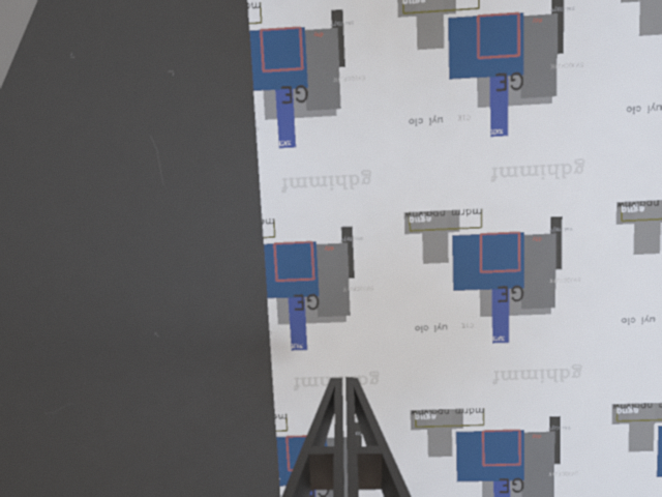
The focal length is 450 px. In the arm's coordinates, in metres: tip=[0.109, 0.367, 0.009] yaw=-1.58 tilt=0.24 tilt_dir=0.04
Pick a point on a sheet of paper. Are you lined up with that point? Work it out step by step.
Sheet of paper: at (468, 235)
Going straight down, the gripper lands at: (344, 359)
Error right in the image: about 0.044 m
Error up in the image: about 0.043 m
Image right, in the arm's axes = (cos(yaw), sin(yaw)) = (cos(-1.58), sin(-1.58)) = (-0.009, -1.000)
Image up, in the arm's axes = (-sin(yaw), cos(yaw)) = (1.000, -0.009)
Move = error right * image right + error up * image up = 0.044 * (-0.009, -1.000) + 0.043 * (1.000, -0.009) = (0.043, -0.044) m
New position = tip + move = (0.109, 0.367) + (0.043, -0.044) = (0.152, 0.323) m
Length of the move = sqrt(0.043^2 + (-0.044)^2) = 0.062 m
Lined up (within 0.02 m)? 0.062 >= 0.02, so no
